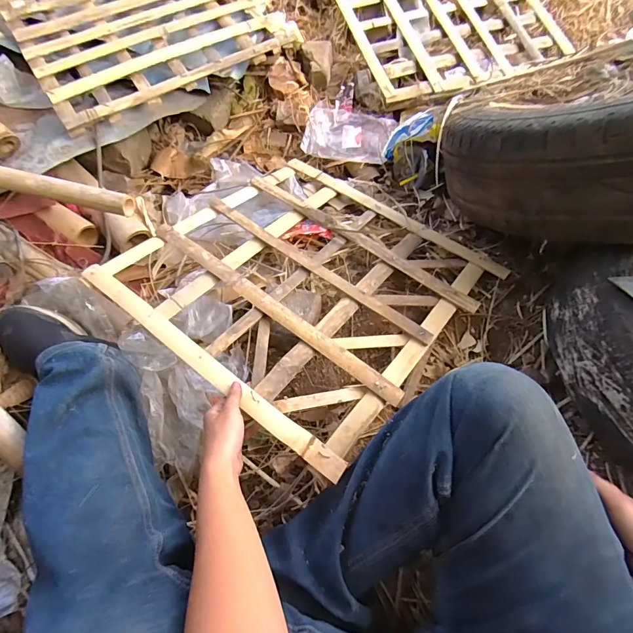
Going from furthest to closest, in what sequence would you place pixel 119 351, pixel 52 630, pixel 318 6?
pixel 318 6, pixel 119 351, pixel 52 630

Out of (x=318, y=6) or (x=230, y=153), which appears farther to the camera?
(x=318, y=6)

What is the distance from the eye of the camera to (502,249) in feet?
2.532

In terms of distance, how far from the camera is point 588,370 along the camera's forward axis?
546mm

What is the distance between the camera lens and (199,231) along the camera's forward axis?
832 mm

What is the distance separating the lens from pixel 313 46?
3.319ft

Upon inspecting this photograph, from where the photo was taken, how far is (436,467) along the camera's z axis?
1.253ft

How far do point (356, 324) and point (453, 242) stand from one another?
0.266 meters

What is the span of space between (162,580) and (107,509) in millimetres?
100

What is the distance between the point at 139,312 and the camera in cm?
61.8

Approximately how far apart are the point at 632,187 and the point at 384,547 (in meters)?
0.515

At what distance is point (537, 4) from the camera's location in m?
1.052

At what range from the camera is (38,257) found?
0.685 m

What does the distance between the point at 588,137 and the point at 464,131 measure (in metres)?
0.209

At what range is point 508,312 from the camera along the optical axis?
724 millimetres

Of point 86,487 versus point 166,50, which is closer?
point 86,487

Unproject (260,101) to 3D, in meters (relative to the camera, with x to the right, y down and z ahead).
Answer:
(-0.146, -0.560, 1.011)

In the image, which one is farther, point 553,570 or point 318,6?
point 318,6

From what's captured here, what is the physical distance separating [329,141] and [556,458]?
845 millimetres

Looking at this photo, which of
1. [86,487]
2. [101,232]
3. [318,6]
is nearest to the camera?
[86,487]

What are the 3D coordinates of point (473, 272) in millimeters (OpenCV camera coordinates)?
(298, -84, 737)

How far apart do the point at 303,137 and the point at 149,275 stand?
50.5cm

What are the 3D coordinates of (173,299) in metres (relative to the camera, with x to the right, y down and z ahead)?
(-0.238, -0.028, 0.646)
